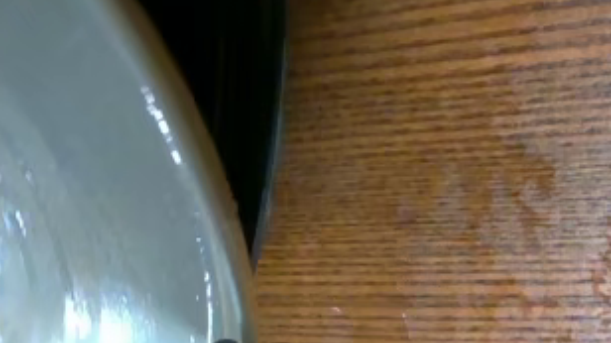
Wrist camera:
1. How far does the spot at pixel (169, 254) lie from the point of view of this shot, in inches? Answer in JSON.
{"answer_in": 4.7}
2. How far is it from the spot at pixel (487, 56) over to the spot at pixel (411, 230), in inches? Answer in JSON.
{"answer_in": 1.4}
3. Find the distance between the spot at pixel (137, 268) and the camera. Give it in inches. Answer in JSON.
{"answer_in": 4.9}
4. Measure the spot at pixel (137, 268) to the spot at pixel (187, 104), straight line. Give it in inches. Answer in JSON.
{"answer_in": 1.3}
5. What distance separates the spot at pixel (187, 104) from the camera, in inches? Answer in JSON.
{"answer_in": 4.7}
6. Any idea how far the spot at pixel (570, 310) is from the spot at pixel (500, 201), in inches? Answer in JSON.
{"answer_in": 0.9}
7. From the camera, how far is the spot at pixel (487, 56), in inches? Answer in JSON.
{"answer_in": 4.2}
